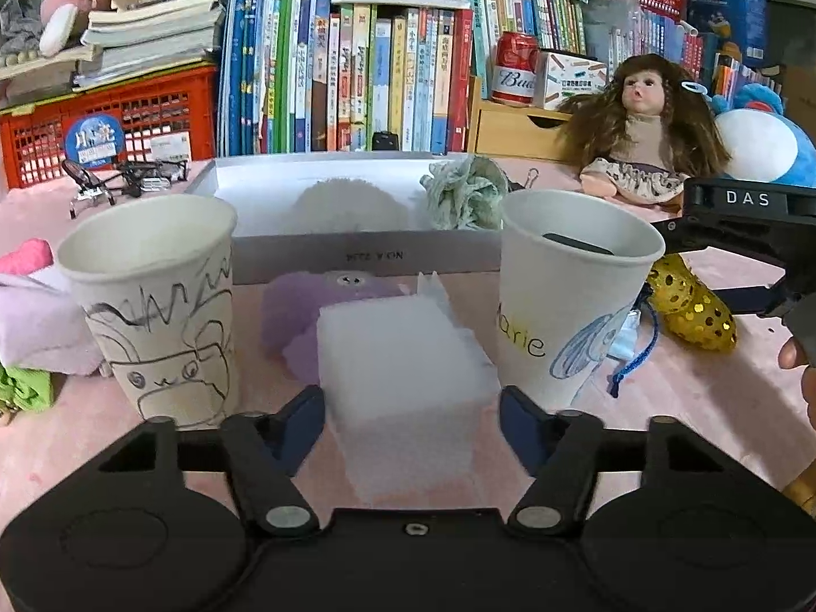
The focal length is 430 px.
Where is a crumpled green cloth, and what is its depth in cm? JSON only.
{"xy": [465, 196], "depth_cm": 32.4}
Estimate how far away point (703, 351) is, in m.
0.25
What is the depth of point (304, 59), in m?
0.53
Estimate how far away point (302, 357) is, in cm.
19.5
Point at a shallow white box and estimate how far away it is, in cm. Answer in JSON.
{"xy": [362, 256], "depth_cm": 28.0}
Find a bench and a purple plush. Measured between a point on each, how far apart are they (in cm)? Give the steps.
Bench: pixel (705, 387), depth ≈ 21.7 cm
Purple plush: pixel (296, 319), depth ≈ 20.7 cm
Difference in the image plane ≈ 24.4 cm
Depth difference = 21.7 − 20.7 = 1.0 cm
Total distance = √(difference in the image plane² + depth difference²) = √(24.4² + 1.0²) = 24.4 cm
